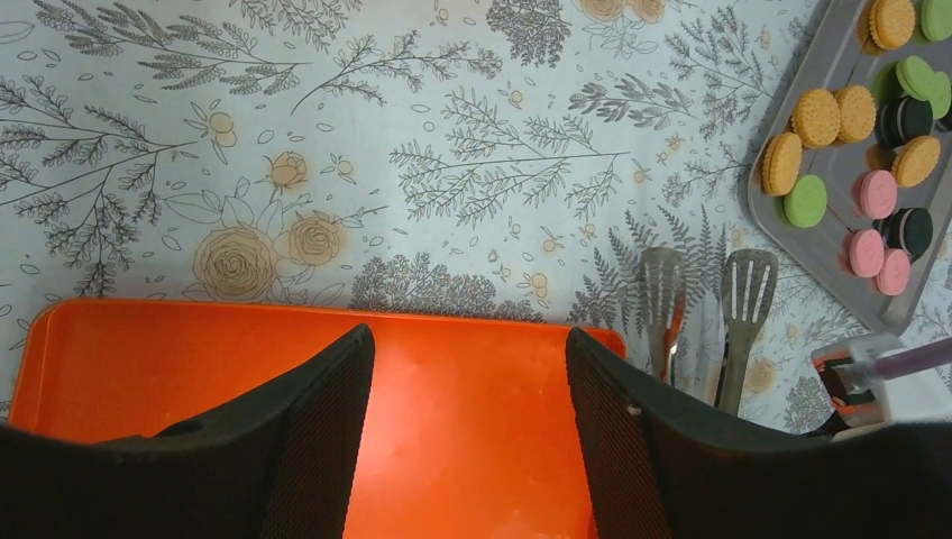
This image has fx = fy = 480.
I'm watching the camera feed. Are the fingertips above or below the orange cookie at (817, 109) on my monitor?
below
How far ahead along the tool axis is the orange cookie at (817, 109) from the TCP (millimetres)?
around 278 millimetres
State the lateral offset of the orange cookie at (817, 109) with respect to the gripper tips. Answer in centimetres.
28.3 centimetres to the right
